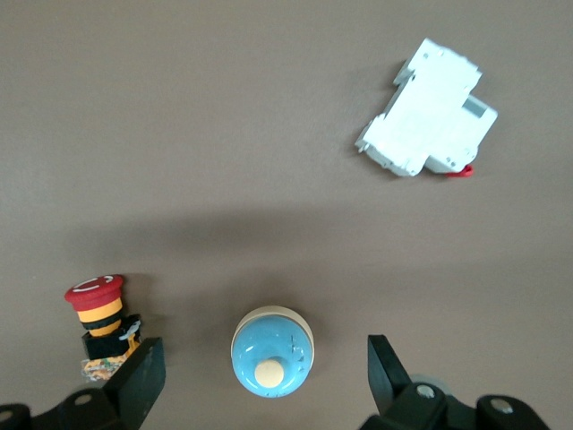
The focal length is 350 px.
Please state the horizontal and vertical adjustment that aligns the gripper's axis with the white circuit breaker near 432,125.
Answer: In the gripper's frame, pointing the fingers straight at the white circuit breaker near 432,125 calls for a shift of 104 millimeters right and 110 millimeters up.
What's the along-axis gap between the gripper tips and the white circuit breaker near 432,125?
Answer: Around 68 millimeters to go.
